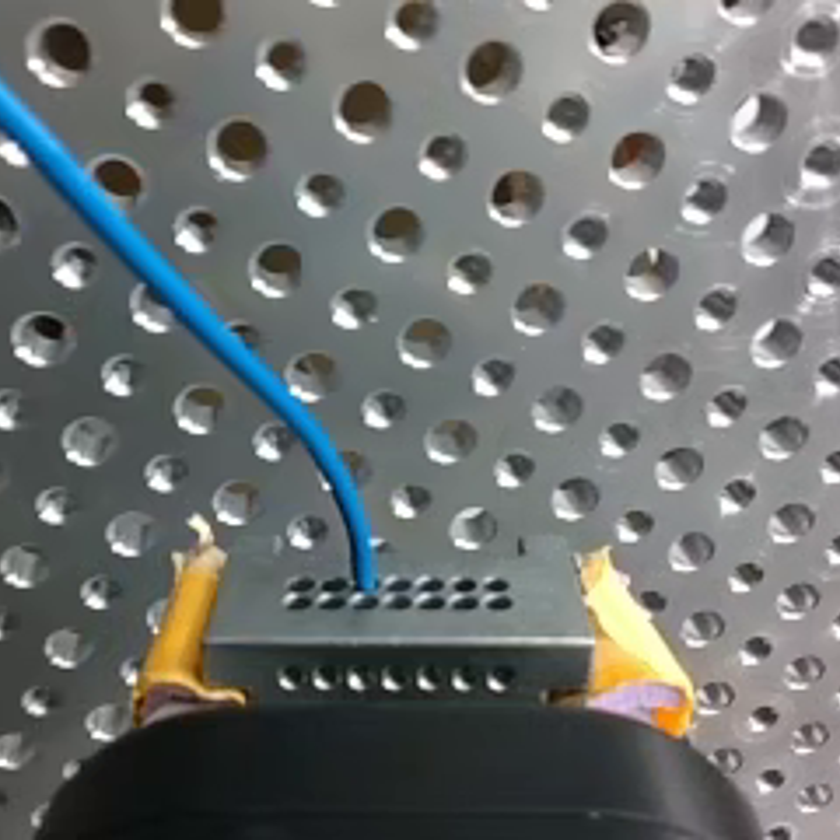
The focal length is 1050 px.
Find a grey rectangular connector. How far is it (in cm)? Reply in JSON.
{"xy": [470, 631], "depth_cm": 11.1}
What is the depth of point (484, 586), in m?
0.12
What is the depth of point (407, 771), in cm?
8.0
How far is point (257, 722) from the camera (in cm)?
8.5
